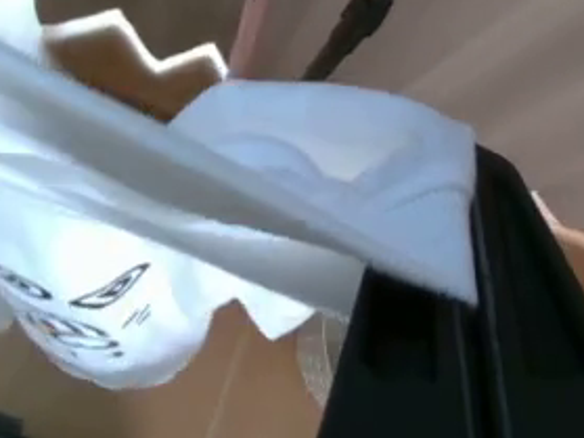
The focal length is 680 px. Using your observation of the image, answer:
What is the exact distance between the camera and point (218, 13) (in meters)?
1.165

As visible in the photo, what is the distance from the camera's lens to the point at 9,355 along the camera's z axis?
123.4 cm

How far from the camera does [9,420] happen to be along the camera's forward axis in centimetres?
118.5

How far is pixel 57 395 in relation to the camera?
124.2 cm

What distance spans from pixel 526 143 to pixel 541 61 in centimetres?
25.2

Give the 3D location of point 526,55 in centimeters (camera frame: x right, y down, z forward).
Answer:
(31.9, -22.3, 88.7)

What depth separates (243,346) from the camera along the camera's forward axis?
1346 millimetres

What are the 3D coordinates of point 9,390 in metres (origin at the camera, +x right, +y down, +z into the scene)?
(-0.460, 0.283, 1.224)

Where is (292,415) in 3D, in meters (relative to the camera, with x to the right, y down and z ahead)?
(0.005, 0.379, 1.346)

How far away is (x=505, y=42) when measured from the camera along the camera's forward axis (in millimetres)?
878

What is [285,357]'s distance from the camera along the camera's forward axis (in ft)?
4.495

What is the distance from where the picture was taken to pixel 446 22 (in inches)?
35.08

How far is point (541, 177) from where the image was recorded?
1.219 m

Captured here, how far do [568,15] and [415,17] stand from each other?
8.57 inches
